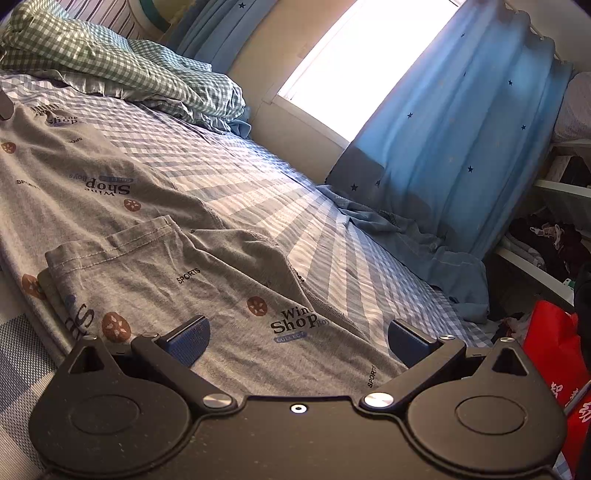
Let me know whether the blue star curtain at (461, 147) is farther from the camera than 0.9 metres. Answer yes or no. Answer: yes
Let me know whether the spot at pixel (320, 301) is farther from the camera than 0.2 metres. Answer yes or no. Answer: yes
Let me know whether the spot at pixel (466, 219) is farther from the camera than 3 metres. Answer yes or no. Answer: no
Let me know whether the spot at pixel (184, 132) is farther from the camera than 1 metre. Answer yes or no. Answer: no
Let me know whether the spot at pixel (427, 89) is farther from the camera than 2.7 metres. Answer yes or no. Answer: no
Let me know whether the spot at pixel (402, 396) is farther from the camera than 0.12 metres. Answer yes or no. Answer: no
